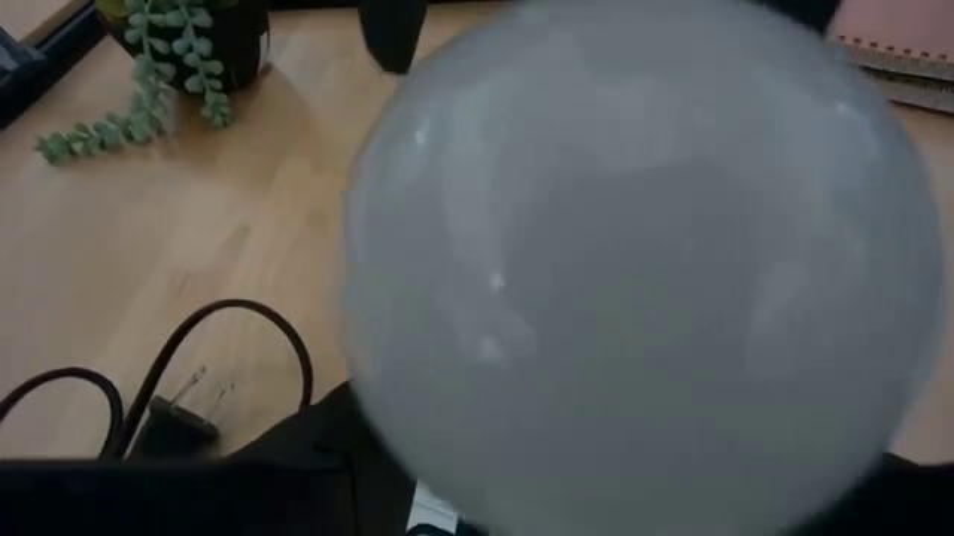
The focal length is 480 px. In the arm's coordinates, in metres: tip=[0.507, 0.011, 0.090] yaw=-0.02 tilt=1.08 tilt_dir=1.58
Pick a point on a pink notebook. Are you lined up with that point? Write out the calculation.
Pink notebook: at (892, 32)
Spot straight below the gripper: (525, 355)
Offset right in the picture ≈ 0.226 m
Offset up in the picture ≈ 0.231 m
Picture right, in the arm's axes = (cos(yaw), sin(yaw)) = (cos(-0.02), sin(-0.02)) = (1.000, -0.020)
Picture up, in the arm's axes = (-sin(yaw), cos(yaw)) = (0.020, 1.000)
Move = offset right * picture right + offset up * picture up = 0.226 * (1.000, -0.020) + 0.231 * (0.020, 1.000) = (0.231, 0.226) m
New position = tip + move = (0.507, 0.011) + (0.231, 0.226) = (0.738, 0.237) m
Length of the move = sqrt(0.231^2 + 0.226^2) = 0.323 m
Lined up (within 0.02 m)? 0.323 >= 0.02, so no
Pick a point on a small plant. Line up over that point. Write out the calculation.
Small plant: at (137, 127)
Spot straight below the gripper: (525, 355)
Offset right in the picture ≈ -0.228 m
Offset up in the picture ≈ 0.206 m
Picture right, in the arm's axes = (cos(yaw), sin(yaw)) = (cos(-0.02), sin(-0.02)) = (1.000, -0.020)
Picture up, in the arm's axes = (-sin(yaw), cos(yaw)) = (0.020, 1.000)
Move = offset right * picture right + offset up * picture up = -0.228 * (1.000, -0.020) + 0.206 * (0.020, 1.000) = (-0.224, 0.211) m
New position = tip + move = (0.507, 0.011) + (-0.224, 0.211) = (0.283, 0.222) m
Length of the move = sqrt((-0.224)^2 + 0.211^2) = 0.308 m
Lined up to begin with (within 0.02 m)? 0.308 >= 0.02, so no
